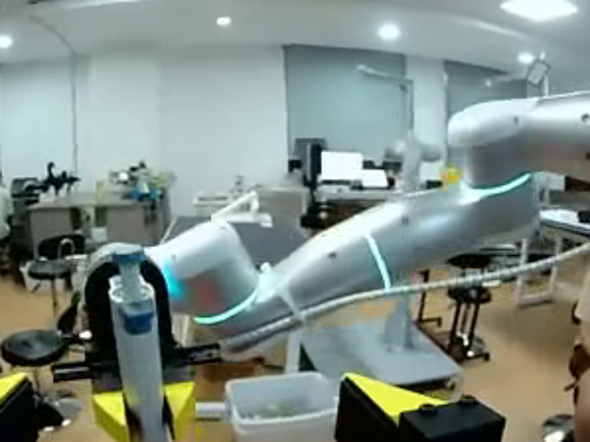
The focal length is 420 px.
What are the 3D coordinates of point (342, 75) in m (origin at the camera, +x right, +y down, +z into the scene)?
(0.689, -1.870, 5.261)

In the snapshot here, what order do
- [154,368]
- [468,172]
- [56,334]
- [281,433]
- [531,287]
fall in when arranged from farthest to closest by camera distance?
[531,287], [56,334], [281,433], [468,172], [154,368]

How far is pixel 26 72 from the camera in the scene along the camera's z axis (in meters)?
4.09

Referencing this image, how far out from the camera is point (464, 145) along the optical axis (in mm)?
474

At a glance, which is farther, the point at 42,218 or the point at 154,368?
the point at 42,218

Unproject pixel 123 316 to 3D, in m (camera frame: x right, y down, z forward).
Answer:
(-0.088, 0.051, 0.201)

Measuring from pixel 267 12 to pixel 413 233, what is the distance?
3.83 meters

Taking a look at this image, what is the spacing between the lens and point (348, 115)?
5.36 meters

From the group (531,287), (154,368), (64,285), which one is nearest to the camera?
(154,368)

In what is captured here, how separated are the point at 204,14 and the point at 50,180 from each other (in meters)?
2.30

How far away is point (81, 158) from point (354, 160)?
11.008 ft

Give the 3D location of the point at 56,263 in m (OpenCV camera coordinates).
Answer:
(-1.417, 0.260, 2.209)

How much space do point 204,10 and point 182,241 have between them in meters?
3.67

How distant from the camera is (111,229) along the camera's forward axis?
339.5 cm

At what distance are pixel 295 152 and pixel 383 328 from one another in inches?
121.45

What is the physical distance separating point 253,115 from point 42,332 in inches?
152.09

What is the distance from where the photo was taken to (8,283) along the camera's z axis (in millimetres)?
3226

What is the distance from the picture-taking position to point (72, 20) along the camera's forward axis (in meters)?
3.19

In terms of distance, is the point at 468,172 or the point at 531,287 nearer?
the point at 468,172

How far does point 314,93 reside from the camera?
5209mm

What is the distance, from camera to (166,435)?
23.1cm

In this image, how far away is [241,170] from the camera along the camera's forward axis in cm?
502.6

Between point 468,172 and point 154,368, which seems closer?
point 154,368
